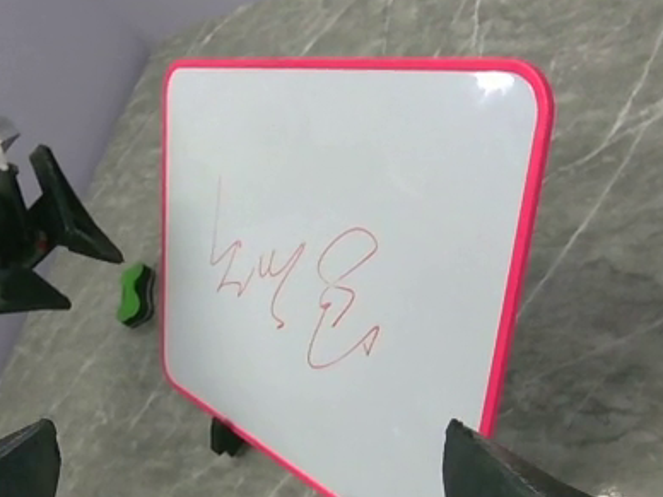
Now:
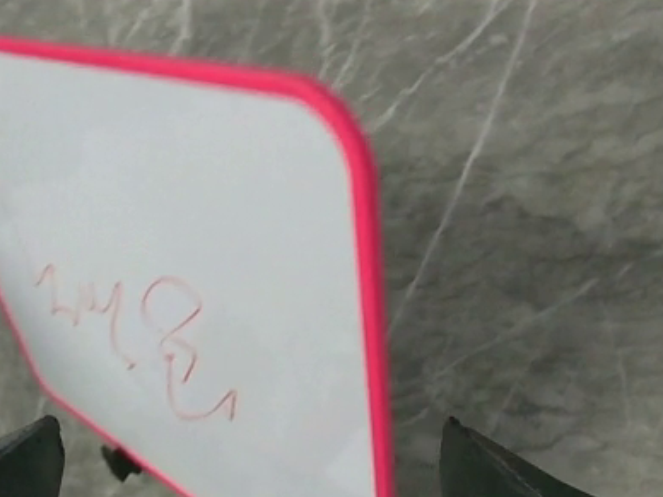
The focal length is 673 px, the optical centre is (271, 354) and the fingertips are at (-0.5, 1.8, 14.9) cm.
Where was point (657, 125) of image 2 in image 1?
out of view
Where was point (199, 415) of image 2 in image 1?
[331, 362]
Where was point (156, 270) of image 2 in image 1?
[345, 225]
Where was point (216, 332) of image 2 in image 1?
[381, 271]
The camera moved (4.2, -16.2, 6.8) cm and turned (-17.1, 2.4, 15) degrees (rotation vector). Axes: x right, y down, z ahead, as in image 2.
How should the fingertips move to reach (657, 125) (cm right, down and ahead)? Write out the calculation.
Same point in image 1: out of view, so can't triangulate
Depth by eye ~ 29.5 cm
Right of the camera ~ 17.1 cm
Down from the camera ~ -10.2 cm
From the fingertips = (right, down, depth) - fingertips = (17.1, -10.2, 29.5) - (-0.5, 1.8, 14.9) = (17.6, -12.0, 14.6) cm
Between the fingers? no
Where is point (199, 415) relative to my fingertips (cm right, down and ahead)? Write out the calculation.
Same point in image 1: (331, 362)
Lens distortion: small
With the camera's turn undone = (331, 362) rotated by (17.1, -2.4, -15) degrees = (278, 145)
Disparity in y = 145 - 415 = -270 px
Pixels from centre = 145 - 354 = -209 px
Depth = (focal length * move down - pixels from centre * move ahead) / disparity = (673 * (-16.2) - (-209) * 6.8) / (-270) = (-10902.6 - (-1421.2)) / (-270) = -9481.4 / (-270) = 35.1 cm
Right of the camera = (x - centre x) * depth / focal length = (199 - 271) * 35.1 / 673 = -3.8 cm
Down from the camera = (y - centre y) * depth / focal length = (415 - 354) * 35.1 / 673 = 3.2 cm
From the fingertips = (right, down, depth) - fingertips = (-3.8, 3.2, 35.1) - (-0.5, 1.8, 14.9) = (-3.3, 1.4, 20.2) cm
Between the fingers? no
